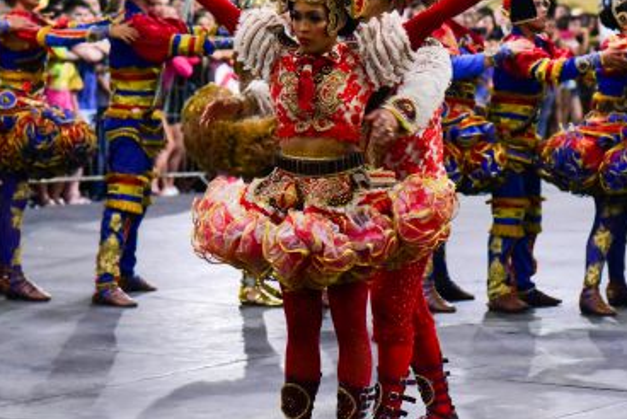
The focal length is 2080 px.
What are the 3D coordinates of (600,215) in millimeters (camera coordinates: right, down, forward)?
(1511, 31, 10910)

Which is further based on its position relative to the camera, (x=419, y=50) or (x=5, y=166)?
(x=5, y=166)

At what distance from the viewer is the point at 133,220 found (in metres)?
11.2

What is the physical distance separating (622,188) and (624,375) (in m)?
1.79

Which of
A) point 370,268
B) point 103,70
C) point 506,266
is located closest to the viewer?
point 370,268

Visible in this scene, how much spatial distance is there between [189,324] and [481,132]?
175cm

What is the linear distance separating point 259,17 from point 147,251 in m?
6.99

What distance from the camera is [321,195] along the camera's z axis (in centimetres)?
667

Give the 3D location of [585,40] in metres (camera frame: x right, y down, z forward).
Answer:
(2.76, -1.72, 20.98)

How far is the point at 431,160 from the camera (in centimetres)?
703

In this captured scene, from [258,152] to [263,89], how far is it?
23 centimetres

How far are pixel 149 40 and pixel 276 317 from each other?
1.59 meters

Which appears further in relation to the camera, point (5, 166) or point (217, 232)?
point (5, 166)

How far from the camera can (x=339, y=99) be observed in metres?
6.70

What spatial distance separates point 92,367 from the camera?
9080 mm

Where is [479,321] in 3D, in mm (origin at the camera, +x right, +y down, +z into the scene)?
(851, 571, 10635)

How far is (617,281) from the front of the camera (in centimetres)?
1114

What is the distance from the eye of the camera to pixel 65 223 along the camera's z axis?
50.7 ft

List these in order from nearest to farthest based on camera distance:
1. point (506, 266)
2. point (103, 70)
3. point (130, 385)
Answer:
point (130, 385), point (506, 266), point (103, 70)

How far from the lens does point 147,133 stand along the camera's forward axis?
11074 mm

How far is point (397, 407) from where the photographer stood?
706 cm

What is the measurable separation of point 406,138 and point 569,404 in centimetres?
178

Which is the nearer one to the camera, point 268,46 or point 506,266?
point 268,46
